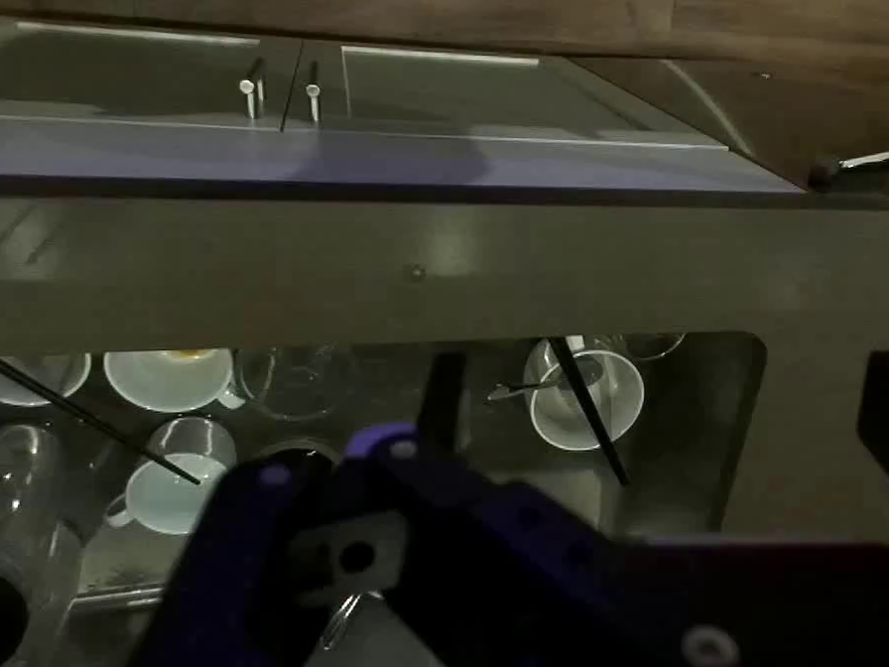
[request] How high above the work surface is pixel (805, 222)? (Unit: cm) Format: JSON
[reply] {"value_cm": 0.0}
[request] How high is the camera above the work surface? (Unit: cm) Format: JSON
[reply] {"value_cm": 42.9}
